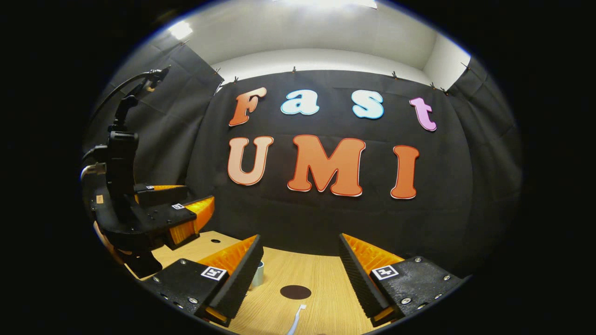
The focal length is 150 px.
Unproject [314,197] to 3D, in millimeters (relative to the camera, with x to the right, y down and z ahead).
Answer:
(68, 125, 633)

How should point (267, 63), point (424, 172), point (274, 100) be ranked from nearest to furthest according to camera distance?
point (424, 172), point (274, 100), point (267, 63)

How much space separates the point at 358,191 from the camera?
587mm

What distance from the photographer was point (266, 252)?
581mm

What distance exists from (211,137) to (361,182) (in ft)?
2.922

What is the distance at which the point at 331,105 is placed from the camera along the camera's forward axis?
687 mm

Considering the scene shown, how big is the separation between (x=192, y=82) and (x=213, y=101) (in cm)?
25.5

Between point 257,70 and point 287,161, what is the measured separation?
991 millimetres

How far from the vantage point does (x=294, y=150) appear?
2.231ft

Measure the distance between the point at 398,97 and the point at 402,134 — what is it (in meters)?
0.298

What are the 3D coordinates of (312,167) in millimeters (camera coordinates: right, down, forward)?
(58, -22, 645)

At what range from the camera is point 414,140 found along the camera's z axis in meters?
0.561

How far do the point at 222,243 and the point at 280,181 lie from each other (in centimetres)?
46.2

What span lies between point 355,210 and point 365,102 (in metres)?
0.612

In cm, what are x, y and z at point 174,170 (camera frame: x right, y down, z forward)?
(-71.8, -0.8, 63.4)

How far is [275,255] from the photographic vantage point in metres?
0.567

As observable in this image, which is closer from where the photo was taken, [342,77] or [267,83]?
[342,77]

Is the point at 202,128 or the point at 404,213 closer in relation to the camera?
the point at 404,213

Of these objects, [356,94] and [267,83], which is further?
[267,83]

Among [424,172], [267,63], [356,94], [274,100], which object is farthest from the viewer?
[267,63]

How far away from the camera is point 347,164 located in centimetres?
61.2

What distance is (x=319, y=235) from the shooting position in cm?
61.0

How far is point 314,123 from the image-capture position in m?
0.684
